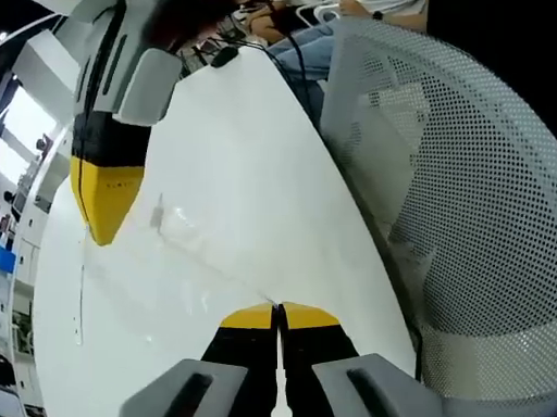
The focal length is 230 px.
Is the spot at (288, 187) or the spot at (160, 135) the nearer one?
The spot at (288, 187) sits closer.
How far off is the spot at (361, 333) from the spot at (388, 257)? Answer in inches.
About 3.6 inches apart.
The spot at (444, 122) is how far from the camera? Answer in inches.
Approximately 5.8 inches.
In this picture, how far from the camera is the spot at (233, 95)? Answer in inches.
Roughly 17.7 inches from the viewpoint.
